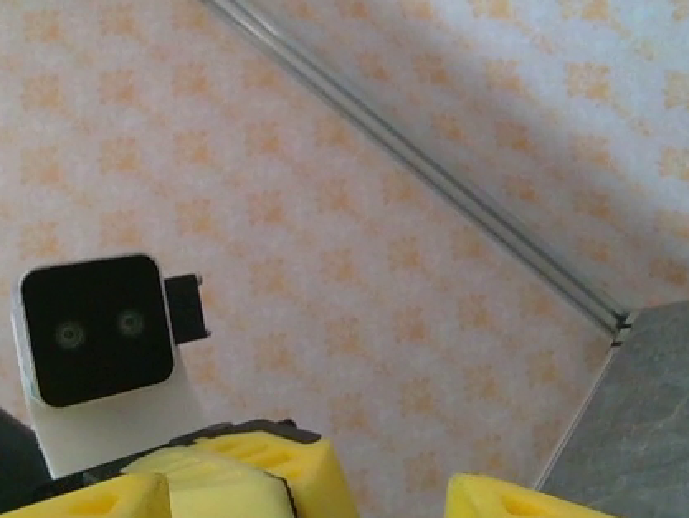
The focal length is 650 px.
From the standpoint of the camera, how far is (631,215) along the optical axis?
0.753m

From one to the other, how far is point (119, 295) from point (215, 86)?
71.4cm

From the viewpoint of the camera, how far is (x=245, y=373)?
2.635ft

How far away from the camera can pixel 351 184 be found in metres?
0.885

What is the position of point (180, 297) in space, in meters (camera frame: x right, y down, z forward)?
(-0.055, 0.013, 0.213)

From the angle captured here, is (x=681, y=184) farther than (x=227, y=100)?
No

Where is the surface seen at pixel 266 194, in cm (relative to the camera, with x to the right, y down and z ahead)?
(-10.4, -8.5, 85.4)

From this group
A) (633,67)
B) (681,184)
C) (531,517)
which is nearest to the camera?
(531,517)

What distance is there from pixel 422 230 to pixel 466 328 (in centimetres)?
14.6

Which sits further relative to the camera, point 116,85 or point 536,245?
point 536,245

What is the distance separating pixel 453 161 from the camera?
88.7cm

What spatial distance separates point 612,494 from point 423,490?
9.65 inches

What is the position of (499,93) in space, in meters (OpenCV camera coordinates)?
(0.170, -0.182, 0.721)

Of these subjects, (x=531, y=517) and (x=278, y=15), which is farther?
(x=278, y=15)

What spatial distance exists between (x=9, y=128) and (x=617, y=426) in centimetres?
80.6

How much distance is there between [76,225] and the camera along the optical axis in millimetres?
782

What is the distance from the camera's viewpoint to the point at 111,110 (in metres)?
0.820

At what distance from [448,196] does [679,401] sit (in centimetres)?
38.1

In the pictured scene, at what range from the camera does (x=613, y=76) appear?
61.2cm

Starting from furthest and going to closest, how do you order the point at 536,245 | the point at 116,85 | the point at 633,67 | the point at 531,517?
the point at 536,245 → the point at 116,85 → the point at 633,67 → the point at 531,517

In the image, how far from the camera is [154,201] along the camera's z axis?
0.813m

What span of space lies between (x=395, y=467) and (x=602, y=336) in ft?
1.149

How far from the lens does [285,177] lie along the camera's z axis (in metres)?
0.864
